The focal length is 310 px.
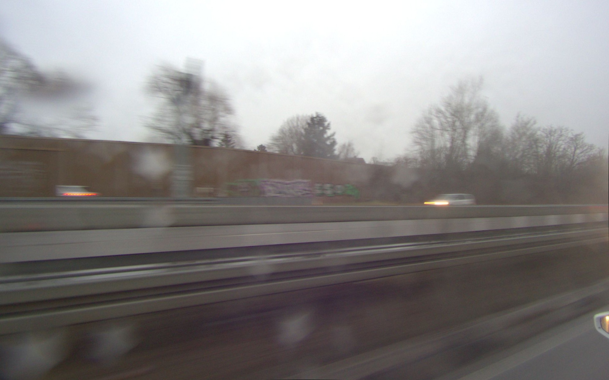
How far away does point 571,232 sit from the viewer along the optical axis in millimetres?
6423

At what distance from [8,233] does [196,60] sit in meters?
2.11

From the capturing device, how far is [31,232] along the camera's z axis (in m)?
2.25

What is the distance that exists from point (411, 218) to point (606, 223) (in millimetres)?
7898

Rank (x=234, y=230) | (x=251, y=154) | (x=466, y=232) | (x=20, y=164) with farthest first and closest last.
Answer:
(x=251, y=154), (x=20, y=164), (x=466, y=232), (x=234, y=230)

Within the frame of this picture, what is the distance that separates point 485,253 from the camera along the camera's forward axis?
4760 millimetres

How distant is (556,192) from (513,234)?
174 feet

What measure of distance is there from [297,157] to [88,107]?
22077 millimetres

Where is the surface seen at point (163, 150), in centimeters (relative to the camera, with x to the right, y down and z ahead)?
(-1220, -340, 2663)

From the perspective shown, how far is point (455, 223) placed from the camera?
5.03m

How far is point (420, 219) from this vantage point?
14.8 ft

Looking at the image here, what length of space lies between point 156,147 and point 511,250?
27.1 m

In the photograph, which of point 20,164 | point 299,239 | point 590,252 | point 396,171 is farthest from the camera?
point 396,171

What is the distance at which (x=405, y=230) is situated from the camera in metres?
4.72

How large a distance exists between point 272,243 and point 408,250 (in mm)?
1731

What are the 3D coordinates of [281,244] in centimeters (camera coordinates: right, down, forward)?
(-31, 62, 388)

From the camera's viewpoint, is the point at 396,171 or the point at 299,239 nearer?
the point at 299,239

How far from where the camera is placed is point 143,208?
15.3 meters

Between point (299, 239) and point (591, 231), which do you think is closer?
point (299, 239)

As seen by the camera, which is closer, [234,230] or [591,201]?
[234,230]

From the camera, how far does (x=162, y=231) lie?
2.69 m

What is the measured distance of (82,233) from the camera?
2.39 meters

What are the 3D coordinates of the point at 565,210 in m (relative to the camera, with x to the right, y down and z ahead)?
(5.70, 0.38, 6.88)
